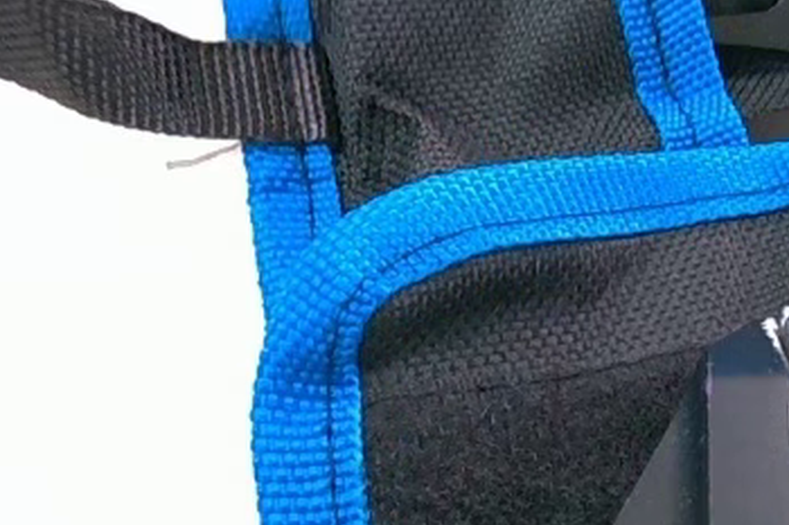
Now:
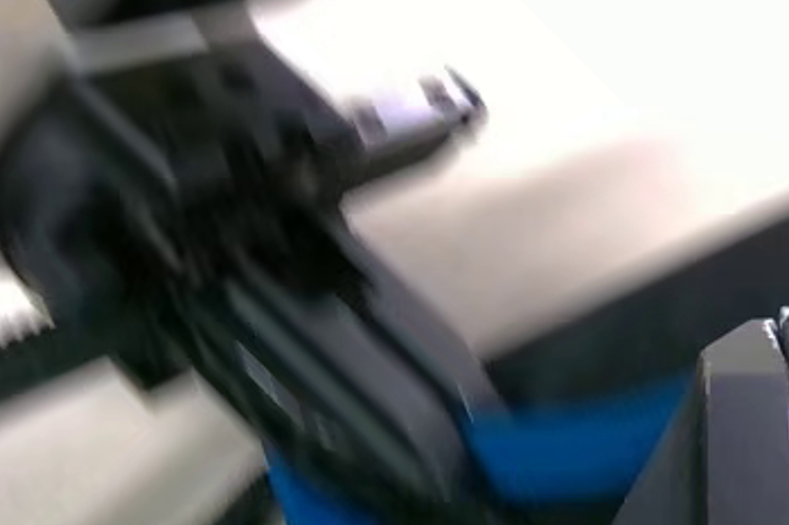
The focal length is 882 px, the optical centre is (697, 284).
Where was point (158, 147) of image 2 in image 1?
out of view
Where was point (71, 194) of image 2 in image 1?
out of view
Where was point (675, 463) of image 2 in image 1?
on the gripper
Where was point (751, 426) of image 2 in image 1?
on the gripper
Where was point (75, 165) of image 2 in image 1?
out of view
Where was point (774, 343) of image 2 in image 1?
on the gripper
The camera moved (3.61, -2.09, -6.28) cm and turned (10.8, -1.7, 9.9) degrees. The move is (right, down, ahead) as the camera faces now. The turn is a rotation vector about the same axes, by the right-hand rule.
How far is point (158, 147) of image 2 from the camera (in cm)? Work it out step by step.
Match in image 1: out of view, so can't triangulate
Depth ~ 13.0 cm
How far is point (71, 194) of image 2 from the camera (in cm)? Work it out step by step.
Match in image 1: out of view, so can't triangulate
Depth ~ 13.1 cm
